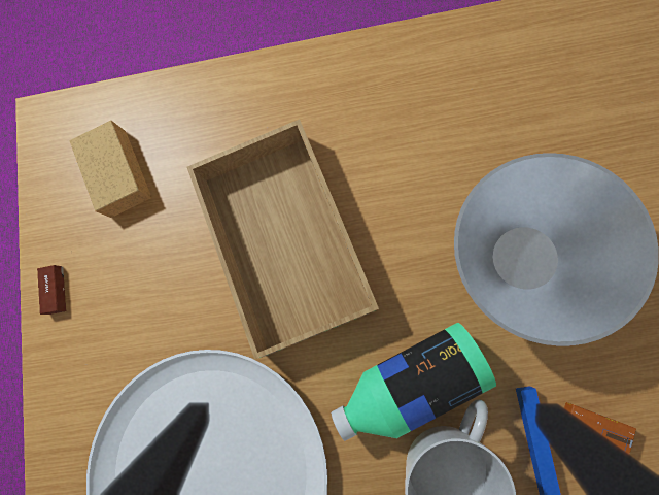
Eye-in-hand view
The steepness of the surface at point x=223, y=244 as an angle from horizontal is 89 degrees.
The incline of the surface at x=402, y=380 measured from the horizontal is 26 degrees.
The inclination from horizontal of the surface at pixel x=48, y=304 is 0 degrees.
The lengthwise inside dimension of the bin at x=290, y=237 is 21 cm.
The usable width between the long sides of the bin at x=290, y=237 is 12 cm.
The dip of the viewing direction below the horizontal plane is 79 degrees.
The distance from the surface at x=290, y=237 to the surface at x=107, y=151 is 24 cm.
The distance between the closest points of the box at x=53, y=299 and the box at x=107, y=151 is 8 cm.
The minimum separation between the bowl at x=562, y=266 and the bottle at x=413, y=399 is 3 cm.
